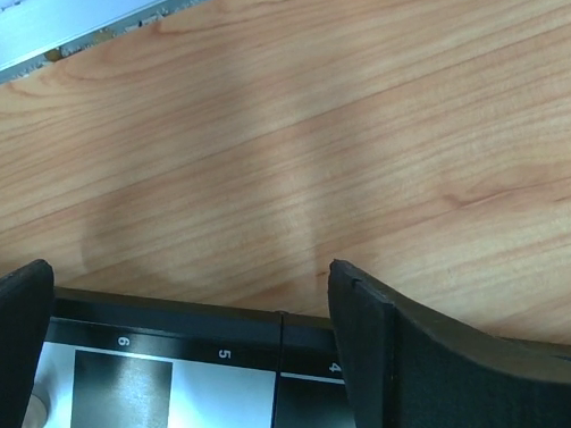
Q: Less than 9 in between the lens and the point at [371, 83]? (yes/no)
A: Yes
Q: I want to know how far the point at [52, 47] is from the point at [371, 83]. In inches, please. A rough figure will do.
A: 4
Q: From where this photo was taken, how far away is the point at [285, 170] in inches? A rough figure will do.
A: 6
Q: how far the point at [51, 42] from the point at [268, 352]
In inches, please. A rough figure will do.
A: 5
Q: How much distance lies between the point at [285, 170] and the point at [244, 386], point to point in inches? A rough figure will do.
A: 3
